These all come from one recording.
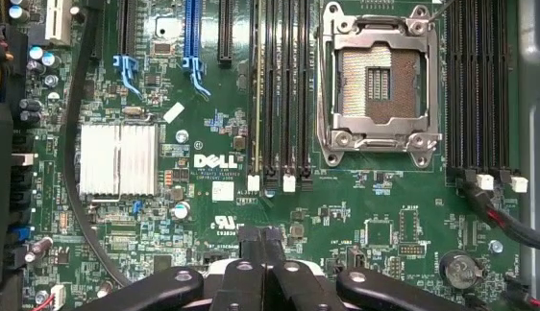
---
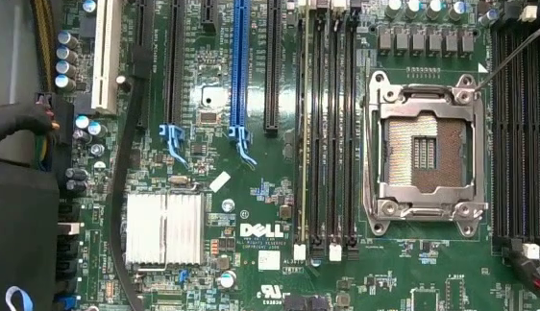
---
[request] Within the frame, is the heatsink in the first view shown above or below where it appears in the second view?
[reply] above
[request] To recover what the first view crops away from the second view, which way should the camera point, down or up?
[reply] up
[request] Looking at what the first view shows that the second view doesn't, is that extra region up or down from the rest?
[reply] down
